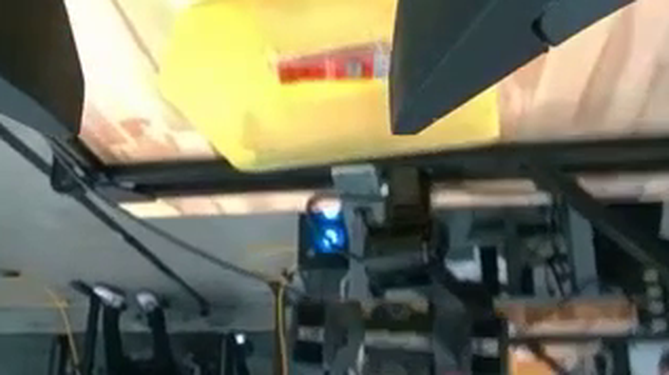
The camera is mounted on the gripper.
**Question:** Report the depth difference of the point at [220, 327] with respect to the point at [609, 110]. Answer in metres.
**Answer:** From the camera, the point at [220, 327] is more distant than the point at [609, 110] by 4.14 metres.

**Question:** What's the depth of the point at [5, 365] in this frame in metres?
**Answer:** The range from the camera to the point at [5, 365] is 4.69 metres.

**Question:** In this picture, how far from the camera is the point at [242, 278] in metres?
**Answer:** The distance between the lens and the point at [242, 278] is 4.39 metres.

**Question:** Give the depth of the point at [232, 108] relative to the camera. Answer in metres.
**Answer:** From the viewpoint of this photo, the point at [232, 108] is 0.67 metres away.

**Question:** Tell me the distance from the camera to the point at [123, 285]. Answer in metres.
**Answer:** The point at [123, 285] sits 4.63 metres from the camera.

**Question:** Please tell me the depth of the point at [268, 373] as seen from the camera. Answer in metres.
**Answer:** The distance between the lens and the point at [268, 373] is 4.73 metres.

